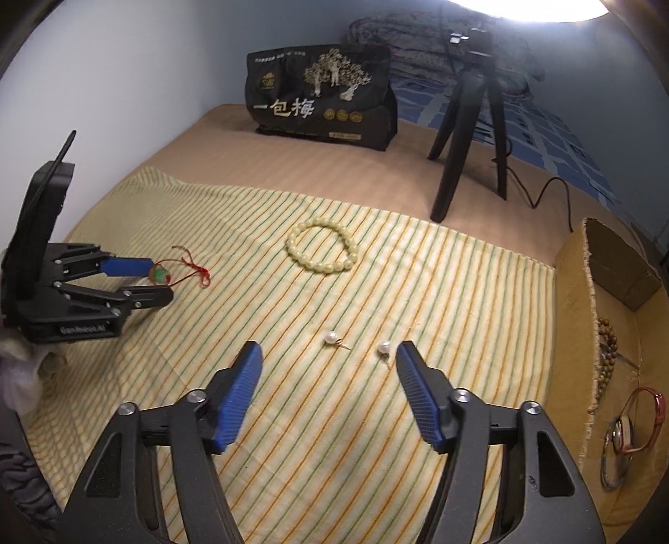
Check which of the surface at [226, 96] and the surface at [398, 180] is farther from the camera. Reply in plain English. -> The surface at [226, 96], by depth.
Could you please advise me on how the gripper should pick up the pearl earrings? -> Close the fingers slowly and grip each one lightly, as they are small and delicate.
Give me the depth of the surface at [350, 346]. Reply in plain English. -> I'd say 0.160 metres.
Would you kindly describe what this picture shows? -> Robot grippers are positioned over a striped cloth with jewellery on it, with a black package, a small tripod and an open cardboard box around it.
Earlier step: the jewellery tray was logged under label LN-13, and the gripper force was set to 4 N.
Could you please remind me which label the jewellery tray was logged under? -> The jewellery tray was logged under label LN-13.
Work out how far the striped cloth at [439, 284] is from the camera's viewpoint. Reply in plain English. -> It's about 0.181 metres away.
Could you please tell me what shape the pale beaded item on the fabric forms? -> It forms a round ring.
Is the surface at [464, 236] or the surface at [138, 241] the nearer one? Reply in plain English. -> Looks like the surface at [464, 236].
